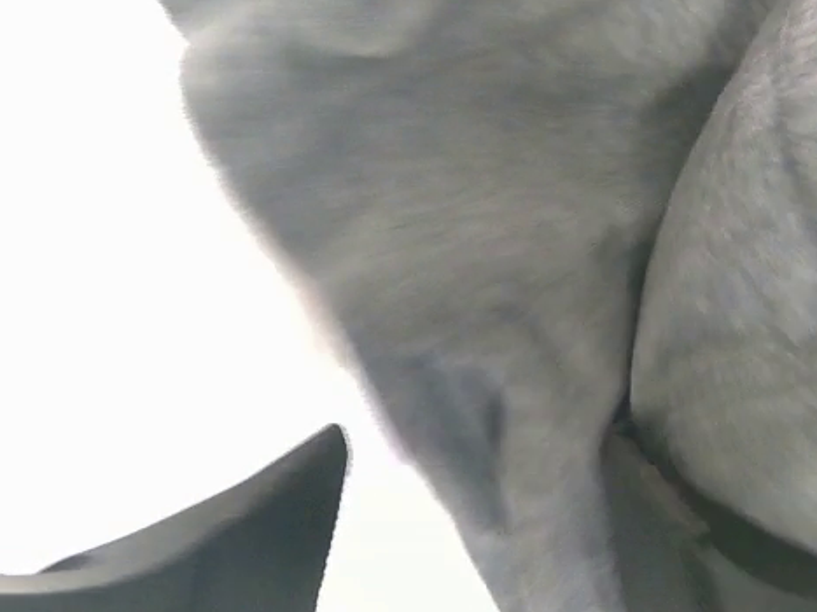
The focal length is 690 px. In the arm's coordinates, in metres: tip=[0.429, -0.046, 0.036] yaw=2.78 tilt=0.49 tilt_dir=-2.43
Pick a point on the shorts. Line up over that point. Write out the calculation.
Shorts: pixel (516, 250)
Where the gripper would land: (452, 382)
Error right in the picture ~ 0.009 m
Error up in the picture ~ 0.040 m
Picture right, in the arm's axes = (cos(yaw), sin(yaw)) = (cos(2.78), sin(2.78)) = (-0.935, 0.354)
Picture up, in the arm's axes = (-sin(yaw), cos(yaw)) = (-0.354, -0.935)
Move = error right * picture right + error up * picture up = 0.009 * (-0.935, 0.354) + 0.040 * (-0.354, -0.935) = (-0.023, -0.034) m
Target = tip + move = (0.429, -0.046) + (-0.023, -0.034) = (0.406, -0.080) m
Distance to move = sqrt((-0.023)**2 + (-0.034)**2) = 0.041 m
Lined up before moving (within 0.02 m)? 0.041 >= 0.02, so no
